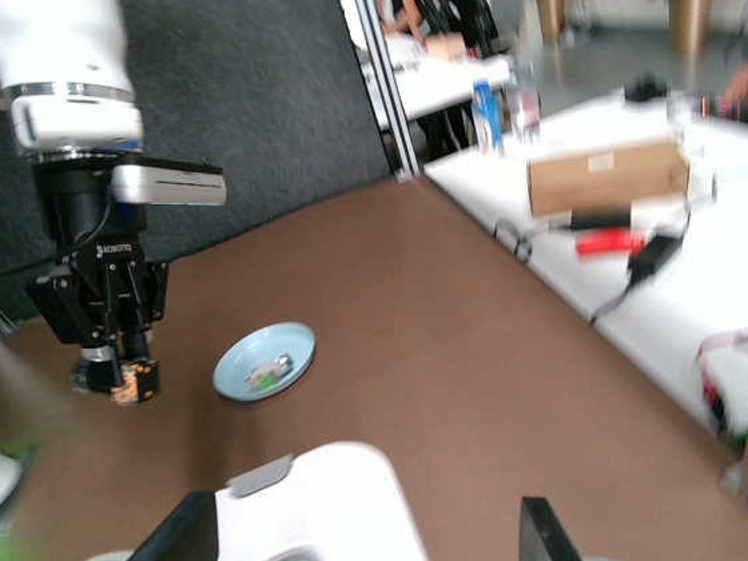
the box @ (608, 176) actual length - 29.6 cm
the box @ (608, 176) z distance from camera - 100.8 cm
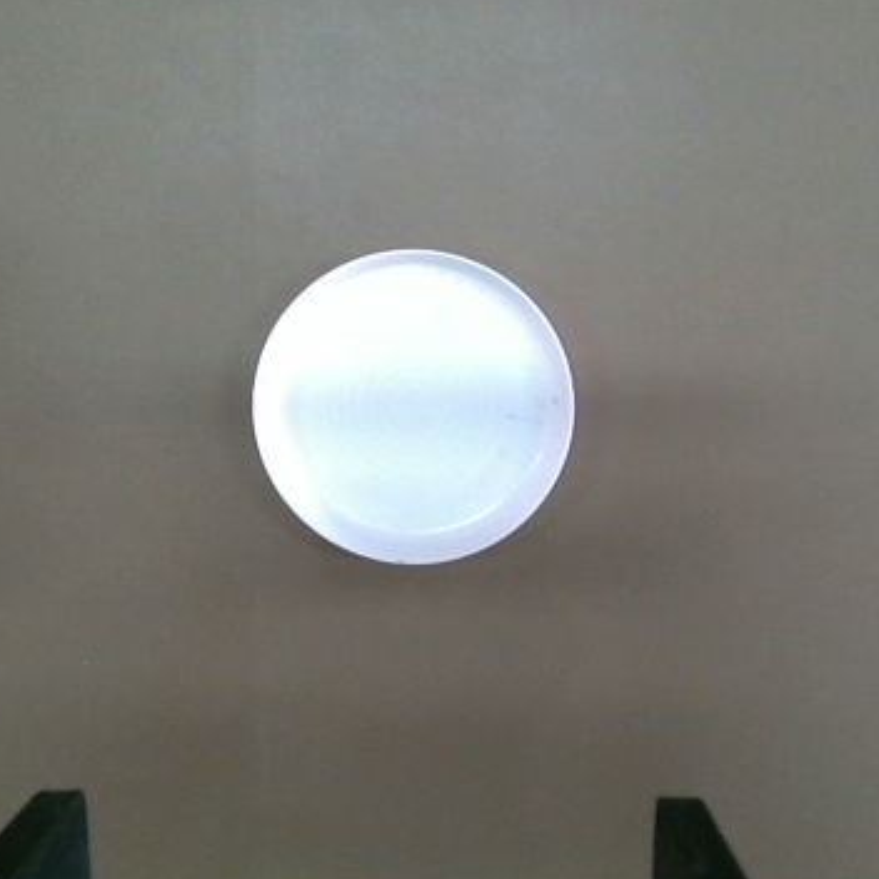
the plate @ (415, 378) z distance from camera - 56.8 cm
